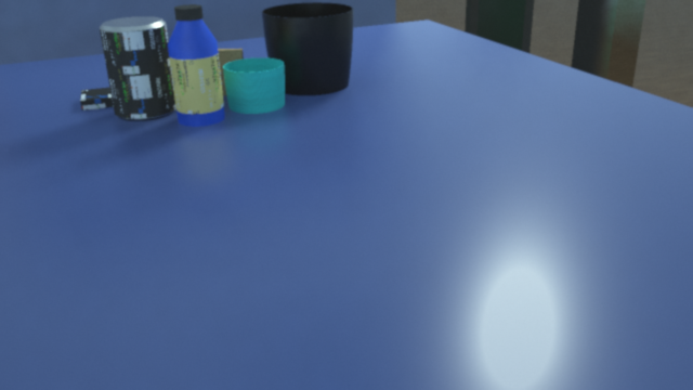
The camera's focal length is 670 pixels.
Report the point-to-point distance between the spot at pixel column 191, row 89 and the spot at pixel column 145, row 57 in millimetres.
66
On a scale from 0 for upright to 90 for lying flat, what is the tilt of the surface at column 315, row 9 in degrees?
1
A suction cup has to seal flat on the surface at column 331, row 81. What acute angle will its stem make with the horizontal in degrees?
8
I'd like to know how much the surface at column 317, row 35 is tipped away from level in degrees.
88
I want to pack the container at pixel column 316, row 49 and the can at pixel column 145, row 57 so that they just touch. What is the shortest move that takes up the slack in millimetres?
127
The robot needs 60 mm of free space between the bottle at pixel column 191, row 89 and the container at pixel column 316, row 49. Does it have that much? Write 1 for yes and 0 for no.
1
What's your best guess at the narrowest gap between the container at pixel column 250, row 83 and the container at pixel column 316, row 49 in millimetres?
13
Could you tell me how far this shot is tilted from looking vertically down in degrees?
65
